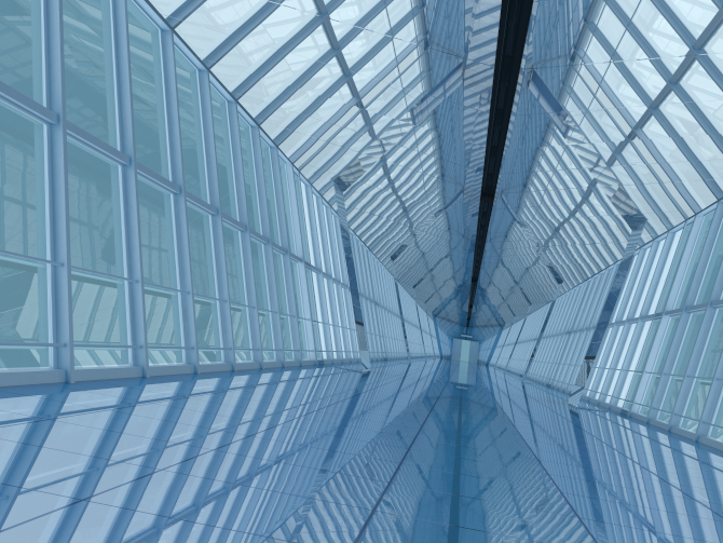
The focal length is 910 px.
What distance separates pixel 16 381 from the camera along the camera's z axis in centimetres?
731

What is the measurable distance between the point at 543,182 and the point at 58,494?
531 inches

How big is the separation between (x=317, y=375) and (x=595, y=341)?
8.69 meters

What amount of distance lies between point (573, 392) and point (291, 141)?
31.1 ft

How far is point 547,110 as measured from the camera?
11.2 metres

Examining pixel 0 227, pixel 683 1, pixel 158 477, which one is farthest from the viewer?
pixel 0 227

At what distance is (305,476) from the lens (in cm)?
524

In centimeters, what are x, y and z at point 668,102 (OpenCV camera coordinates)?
(372, -201, 1105)

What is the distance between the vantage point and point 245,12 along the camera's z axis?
1047 cm

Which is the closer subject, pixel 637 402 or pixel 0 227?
pixel 637 402

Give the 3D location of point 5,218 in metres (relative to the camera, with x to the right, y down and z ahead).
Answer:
(-12.73, -1.85, 33.09)

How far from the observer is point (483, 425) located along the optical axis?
11.2 meters

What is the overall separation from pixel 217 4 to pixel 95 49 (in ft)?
86.7

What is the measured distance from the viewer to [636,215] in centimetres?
2109

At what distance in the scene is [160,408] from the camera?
24.2ft

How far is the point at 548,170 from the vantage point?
49.6 feet

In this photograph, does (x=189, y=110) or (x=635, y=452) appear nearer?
(x=635, y=452)

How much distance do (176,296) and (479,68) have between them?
19.3 m

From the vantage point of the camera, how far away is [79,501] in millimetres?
3708

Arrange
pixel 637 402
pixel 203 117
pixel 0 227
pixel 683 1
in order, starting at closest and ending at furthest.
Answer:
pixel 683 1 → pixel 203 117 → pixel 637 402 → pixel 0 227

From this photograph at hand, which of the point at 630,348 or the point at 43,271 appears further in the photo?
the point at 43,271

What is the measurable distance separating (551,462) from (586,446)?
2564 mm

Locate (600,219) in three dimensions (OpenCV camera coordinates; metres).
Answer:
(5.45, -1.22, 21.54)
